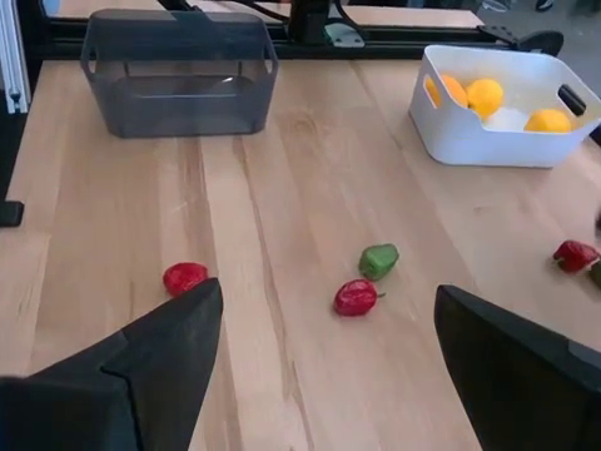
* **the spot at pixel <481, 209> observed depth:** 44.7 cm
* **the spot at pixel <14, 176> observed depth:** 38.8 cm
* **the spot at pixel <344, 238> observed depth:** 39.5 cm
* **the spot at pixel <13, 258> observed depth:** 33.2 cm
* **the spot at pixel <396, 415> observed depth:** 29.6 cm
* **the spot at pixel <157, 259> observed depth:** 35.1 cm
